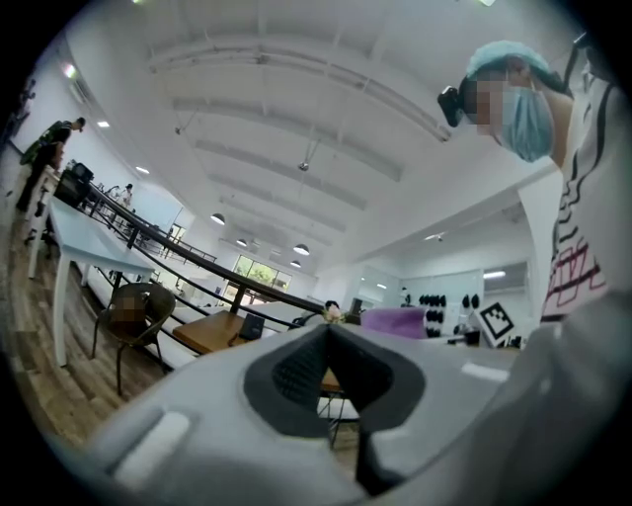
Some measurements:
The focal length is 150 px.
What's the range from the camera to the spot at pixel (x=261, y=151)?
=> about 390 cm
Please determine how far apart the spot at pixel (x=433, y=254) and the spot at pixel (x=212, y=158) are.
=> about 849 cm
Need depth of the spot at pixel (x=384, y=215) from the camera.
=> about 358 cm
the spot at pixel (x=212, y=158) further than 940 cm from cam
(Y/N)
=> N
If I drew a straight line from the spot at pixel (x=384, y=215) to the spot at pixel (x=241, y=260), how long would it be?
=> about 678 cm
Looking at this photo, what's the depth of the spot at pixel (x=231, y=266)?
=> about 682 cm
Please tell me the depth of the spot at pixel (x=292, y=217) as seen from the camera.
=> about 652 cm
